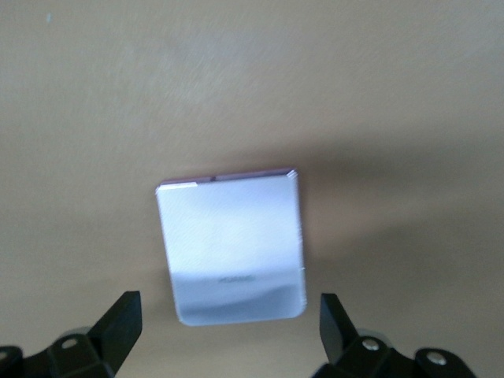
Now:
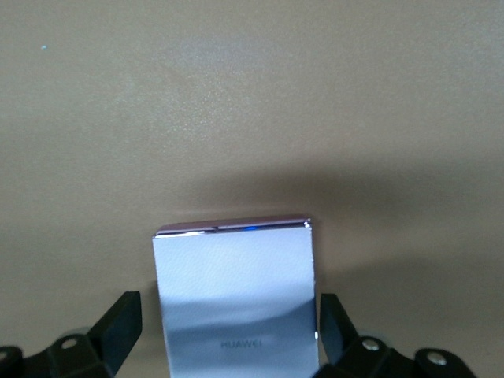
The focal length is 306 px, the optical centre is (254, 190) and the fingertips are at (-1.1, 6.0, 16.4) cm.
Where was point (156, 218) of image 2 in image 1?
[158, 174]
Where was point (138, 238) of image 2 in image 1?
[143, 197]
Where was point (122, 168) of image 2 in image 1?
[126, 129]
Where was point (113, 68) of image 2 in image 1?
[113, 37]
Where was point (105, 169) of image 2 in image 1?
[111, 130]
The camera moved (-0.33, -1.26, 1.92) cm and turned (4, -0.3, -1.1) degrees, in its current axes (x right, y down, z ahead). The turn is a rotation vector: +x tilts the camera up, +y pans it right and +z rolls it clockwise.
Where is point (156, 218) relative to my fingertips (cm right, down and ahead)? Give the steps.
Match in image 1: (158, 174)
Lens distortion: small
With the camera's turn undone = (158, 174) rotated by (-4, 0.3, 1.1) degrees = (160, 194)
Parallax in y = 194 − 218 = -24 px
Pixels from centre = 194 − 190 = 4 px
Depth = (focal length × move down − pixels from centre × move ahead) / parallax = (306 × (-1.26) − 4 × 1.92) / (-24) = (-385.56 − 7.68) / (-24) = -393.24 / (-24) = 16.4 cm
Right of the camera = (x − centre x) × depth / focal length = (156 − 254) × 16.4 / 306 = -5.3 cm
Down from the camera = (y − centre y) × depth / focal length = (218 − 190) × 16.4 / 306 = 1.5 cm
Offset = (right, down, depth) − fingertips = (-5.3, 1.5, 16.4) − (-1.1, 6.0, 16.4) = (-4.2, -4.5, 0.0) cm
Would closing now pinch that exact spot? no
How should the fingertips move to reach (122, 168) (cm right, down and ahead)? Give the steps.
Match in image 1: (126, 129)
Lens distortion: small
With the camera's turn undone = (126, 129) rotated by (-4, 0.3, 1.1) degrees = (130, 149)
Parallax in y = 149 − 168 = -19 px
Pixels from centre = 149 − 190 = -41 px
Depth = (focal length × move down − pixels from centre × move ahead) / parallax = (306 × (-1.26) − (-41) × 1.92) / (-19) = (-385.56 − (-78.72)) / (-19) = -306.84 / (-19) = 16.1 cm
Right of the camera = (x − centre x) × depth / focal length = (122 − 254) × 16.1 / 306 = -6.9 cm
Down from the camera = (y − centre y) × depth / focal length = (168 − 190) × 16.1 / 306 = -1.2 cm
Offset = (right, down, depth) − fingertips = (-6.9, -1.2, 16.1) − (-1.1, 6.0, 16.4) = (-5.8, -7.2, -0.3) cm
Would closing now pinch that exact spot? no
